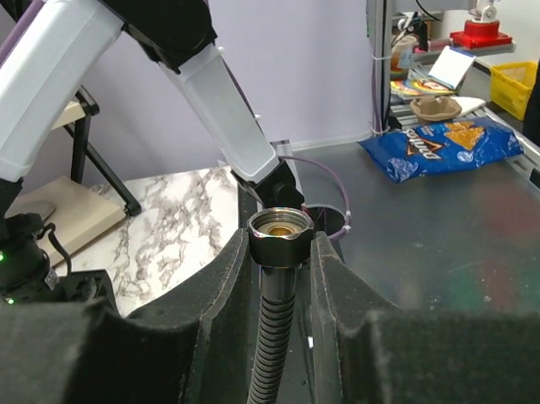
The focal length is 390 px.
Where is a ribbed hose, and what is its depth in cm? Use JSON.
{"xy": [275, 314], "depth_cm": 14.9}
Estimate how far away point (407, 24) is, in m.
1.06
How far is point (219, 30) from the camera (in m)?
0.75
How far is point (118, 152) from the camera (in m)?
0.86
